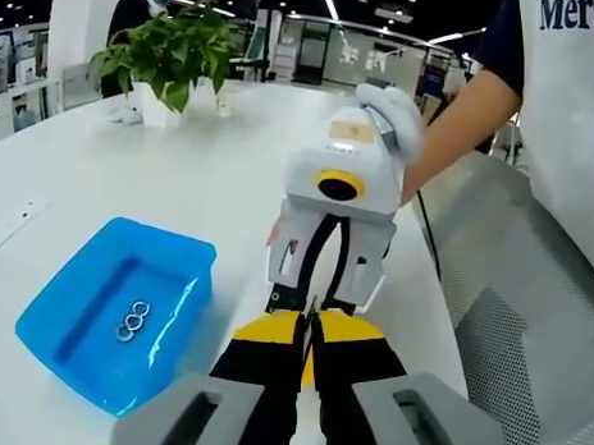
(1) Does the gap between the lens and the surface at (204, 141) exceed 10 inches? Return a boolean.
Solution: true
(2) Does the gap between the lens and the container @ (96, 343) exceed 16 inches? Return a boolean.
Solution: false
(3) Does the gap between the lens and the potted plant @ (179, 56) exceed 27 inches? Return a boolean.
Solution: false
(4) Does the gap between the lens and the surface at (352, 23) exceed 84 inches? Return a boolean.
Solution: true
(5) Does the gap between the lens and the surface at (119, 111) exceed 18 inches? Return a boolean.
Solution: true
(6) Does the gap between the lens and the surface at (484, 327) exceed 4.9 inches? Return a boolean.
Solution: true
